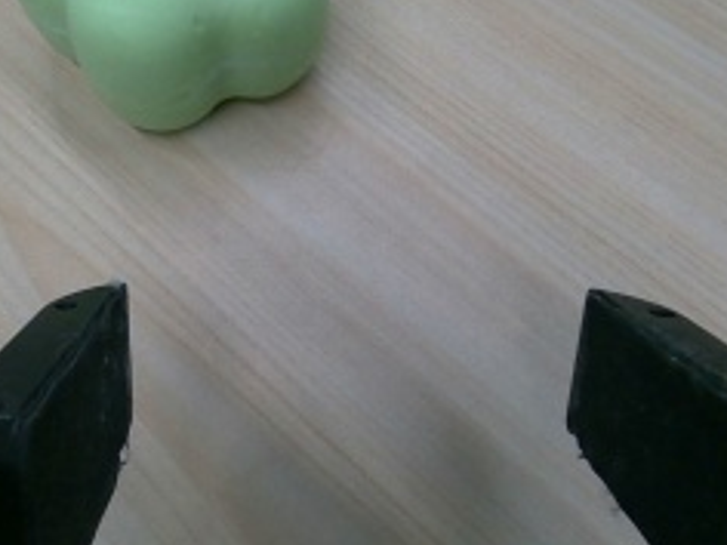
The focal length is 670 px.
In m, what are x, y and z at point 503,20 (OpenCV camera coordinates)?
(0.033, -0.061, 0.166)

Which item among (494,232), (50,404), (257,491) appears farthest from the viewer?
(494,232)

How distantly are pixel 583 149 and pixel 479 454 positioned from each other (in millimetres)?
72

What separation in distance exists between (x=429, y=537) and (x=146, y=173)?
0.305 ft

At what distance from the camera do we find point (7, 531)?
6.1 centimetres

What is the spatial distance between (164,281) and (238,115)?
42mm

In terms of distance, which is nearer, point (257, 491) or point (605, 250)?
point (257, 491)

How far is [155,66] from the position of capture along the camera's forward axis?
0.120m

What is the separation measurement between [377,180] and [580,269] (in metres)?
0.046

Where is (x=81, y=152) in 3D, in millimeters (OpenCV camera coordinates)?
(-62, -26, 141)

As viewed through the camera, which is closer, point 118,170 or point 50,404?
point 50,404

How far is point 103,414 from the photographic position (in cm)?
8.1

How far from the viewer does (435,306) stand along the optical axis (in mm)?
139

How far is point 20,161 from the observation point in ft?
0.455

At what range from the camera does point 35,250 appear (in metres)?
0.132

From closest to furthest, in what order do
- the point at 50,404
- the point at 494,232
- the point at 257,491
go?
the point at 50,404 < the point at 257,491 < the point at 494,232

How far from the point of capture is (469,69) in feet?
0.525

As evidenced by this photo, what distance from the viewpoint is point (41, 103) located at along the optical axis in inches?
5.69

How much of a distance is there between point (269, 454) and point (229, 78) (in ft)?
0.246

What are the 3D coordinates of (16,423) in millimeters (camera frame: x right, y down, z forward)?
(-32, 14, 59)

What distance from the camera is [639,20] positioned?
0.170 metres

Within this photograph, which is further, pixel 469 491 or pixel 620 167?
pixel 620 167

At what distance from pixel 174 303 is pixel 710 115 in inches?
5.03
